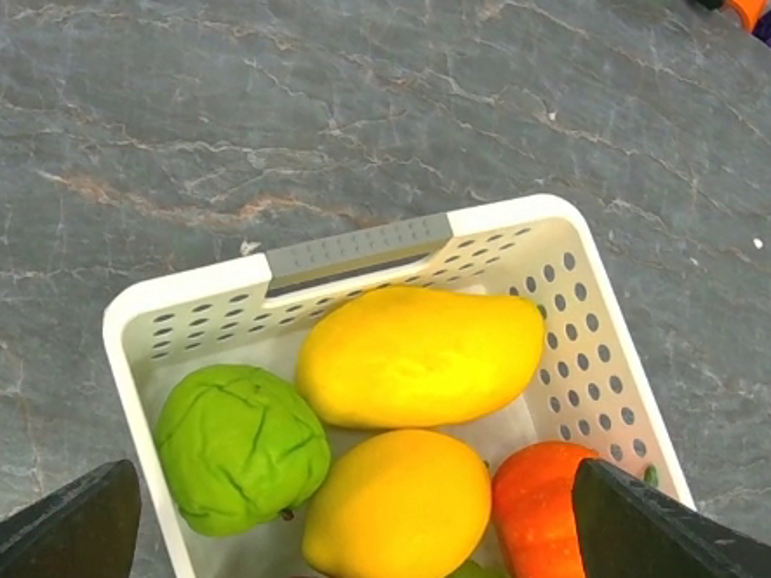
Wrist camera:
A gripper sweeps horizontally across the image from the left edge to the right edge. Which does it pass first, the yellow mango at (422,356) or the orange pumpkin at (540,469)?
=> the yellow mango
Measuring in pixels up from the bottom edge of the photo, is the yellow mango at a lesser height than the orange pumpkin?
=> no
Loading items starting from the right side of the image, is the orange pumpkin loaded before or after the yellow mango?
=> before
If the gripper ignored the item closer to the image's bottom edge, which of the yellow mango or the orange pumpkin would it pick?
=> the yellow mango
